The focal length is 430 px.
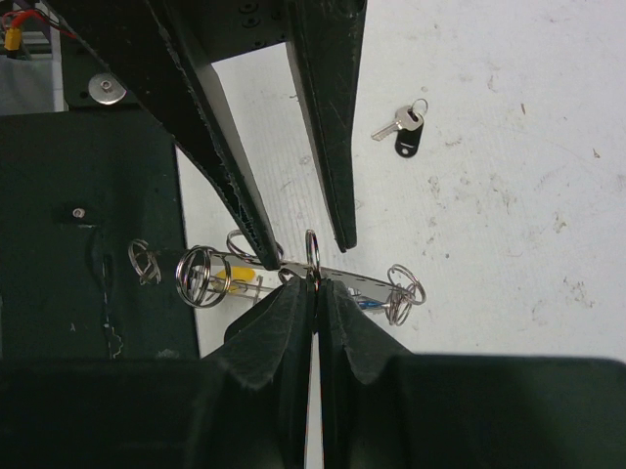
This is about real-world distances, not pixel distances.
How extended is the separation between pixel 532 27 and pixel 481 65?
0.09m

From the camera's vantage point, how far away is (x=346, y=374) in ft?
0.23

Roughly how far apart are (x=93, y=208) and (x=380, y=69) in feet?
0.94

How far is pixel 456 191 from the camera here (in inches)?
15.70

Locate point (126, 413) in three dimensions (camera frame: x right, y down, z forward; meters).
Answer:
(-0.014, 0.013, 0.031)

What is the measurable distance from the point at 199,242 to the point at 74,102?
153 mm

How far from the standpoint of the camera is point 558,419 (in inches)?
1.19

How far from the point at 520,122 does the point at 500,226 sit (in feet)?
0.38

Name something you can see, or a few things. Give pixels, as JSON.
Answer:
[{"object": "keyring", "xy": [312, 250]}]

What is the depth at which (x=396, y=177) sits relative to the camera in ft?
1.28

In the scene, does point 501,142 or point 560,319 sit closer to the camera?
point 560,319

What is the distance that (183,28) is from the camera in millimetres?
96

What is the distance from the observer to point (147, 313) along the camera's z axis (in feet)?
1.07

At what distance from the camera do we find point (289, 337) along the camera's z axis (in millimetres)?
91

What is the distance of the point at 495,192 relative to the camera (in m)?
0.41

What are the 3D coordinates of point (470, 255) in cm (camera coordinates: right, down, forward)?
(14.6, 1.9, 38.7)

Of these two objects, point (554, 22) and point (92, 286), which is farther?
point (554, 22)

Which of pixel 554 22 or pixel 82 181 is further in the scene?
pixel 554 22
